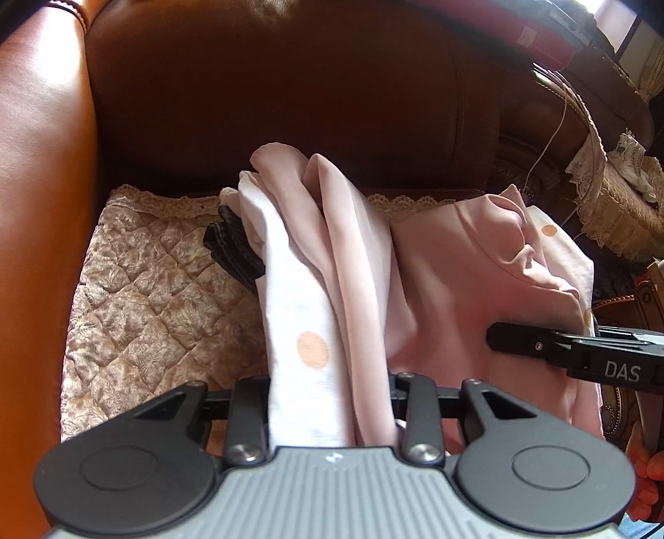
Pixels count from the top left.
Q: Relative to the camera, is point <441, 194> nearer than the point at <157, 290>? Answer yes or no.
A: No
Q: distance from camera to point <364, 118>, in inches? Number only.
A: 12.0
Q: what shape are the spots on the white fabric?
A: they're round dots.
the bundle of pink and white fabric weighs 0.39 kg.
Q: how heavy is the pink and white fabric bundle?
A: it weighs 0.39 kg.
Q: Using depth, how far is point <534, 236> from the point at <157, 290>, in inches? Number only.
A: 12.1
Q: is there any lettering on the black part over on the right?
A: yes, it has the letters das on it in white.
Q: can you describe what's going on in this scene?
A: a gripper is reaching toward a bundle of pink and white fabric on a brown leather seat. the seat has a beige quilted cover with a lacy edge, and a second gripper is coming in from the right. a person's fingers are just visible at the right edge.
